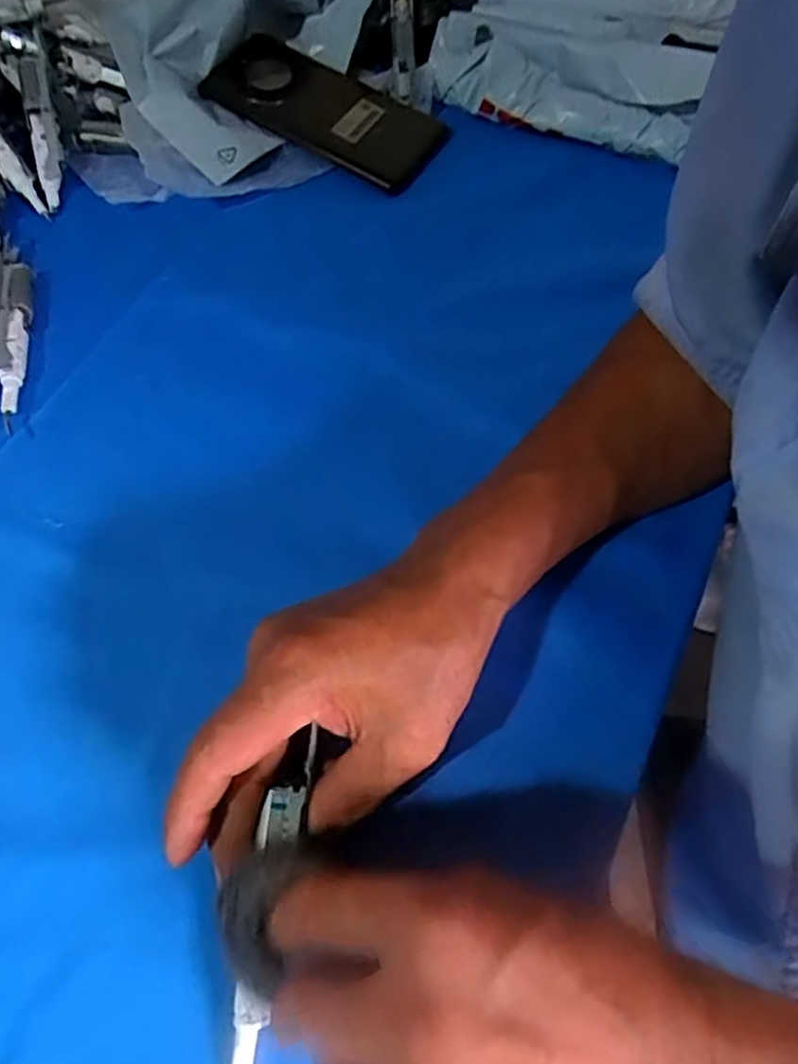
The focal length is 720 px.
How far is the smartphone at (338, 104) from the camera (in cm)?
50.9
